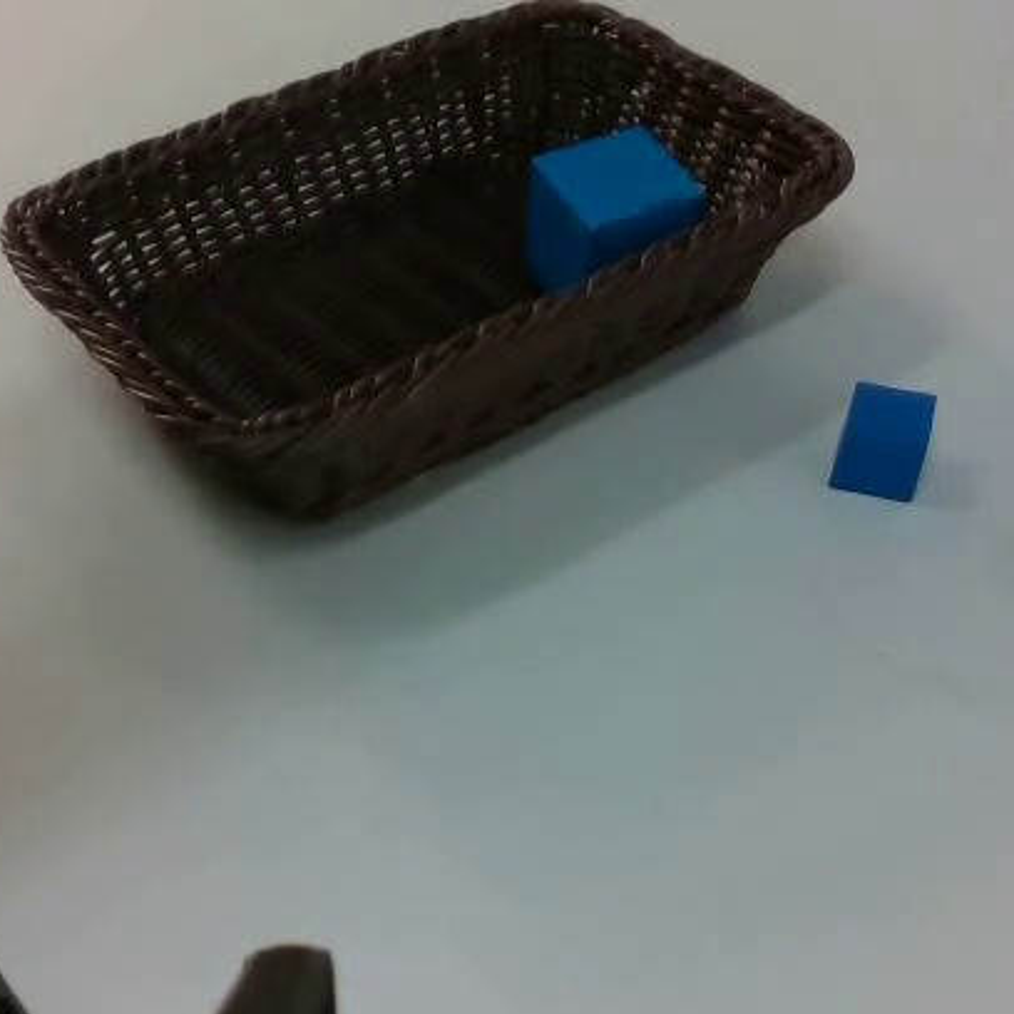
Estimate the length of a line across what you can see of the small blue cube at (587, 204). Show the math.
Physical span: about 6.3 cm
Edge pixels: (527, 235), (674, 161)
Span in the image = sqrt((674 - 527)^2 + (235 - 161)^2) = 165 px
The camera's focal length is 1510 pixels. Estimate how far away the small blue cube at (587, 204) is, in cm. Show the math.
Depth = focal length * physical span / span in the image = 1510 * 6.3 / 165 = 57.7 cm
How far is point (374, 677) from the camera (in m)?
0.50
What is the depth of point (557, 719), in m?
0.49
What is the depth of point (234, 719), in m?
0.49
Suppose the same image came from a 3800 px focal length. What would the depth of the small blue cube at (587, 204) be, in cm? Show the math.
Depth = focal length * physical span / span in the image = 3800 * 6.3 / 165 = 145.1 cm
